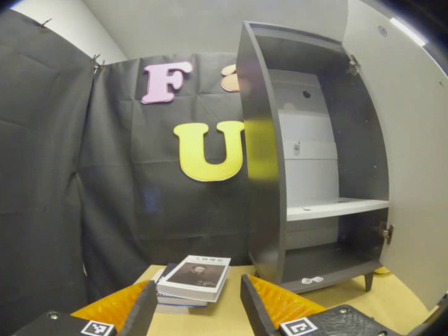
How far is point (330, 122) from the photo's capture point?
1.061 ft

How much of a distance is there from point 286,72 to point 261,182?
0.263 metres

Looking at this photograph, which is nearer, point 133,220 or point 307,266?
point 307,266

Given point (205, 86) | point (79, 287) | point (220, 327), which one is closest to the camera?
point (220, 327)

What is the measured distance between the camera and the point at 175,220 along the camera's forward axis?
0.362 metres

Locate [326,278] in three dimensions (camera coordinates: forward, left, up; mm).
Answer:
(169, -124, -136)

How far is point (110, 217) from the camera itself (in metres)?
0.343

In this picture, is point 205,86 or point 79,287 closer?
point 79,287

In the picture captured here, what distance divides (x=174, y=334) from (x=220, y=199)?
0.915 ft

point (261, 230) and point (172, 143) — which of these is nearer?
point (261, 230)

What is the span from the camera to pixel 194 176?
37.6cm

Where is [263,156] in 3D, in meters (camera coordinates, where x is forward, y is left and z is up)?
(0.213, -0.044, 0.015)

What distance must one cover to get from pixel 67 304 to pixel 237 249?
39.4 centimetres

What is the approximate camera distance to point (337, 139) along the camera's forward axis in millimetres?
313

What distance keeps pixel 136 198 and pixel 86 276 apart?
0.252 meters

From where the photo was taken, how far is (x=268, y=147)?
0.195 meters

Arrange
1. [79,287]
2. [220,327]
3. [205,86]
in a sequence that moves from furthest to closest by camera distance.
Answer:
[205,86]
[79,287]
[220,327]

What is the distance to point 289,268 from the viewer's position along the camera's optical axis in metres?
0.211

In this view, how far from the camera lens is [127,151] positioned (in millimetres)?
372

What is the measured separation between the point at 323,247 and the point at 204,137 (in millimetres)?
324

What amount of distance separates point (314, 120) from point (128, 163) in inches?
14.56

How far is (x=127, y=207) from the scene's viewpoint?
0.353 metres

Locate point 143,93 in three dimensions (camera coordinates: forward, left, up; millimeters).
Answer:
(407, 180, 204)
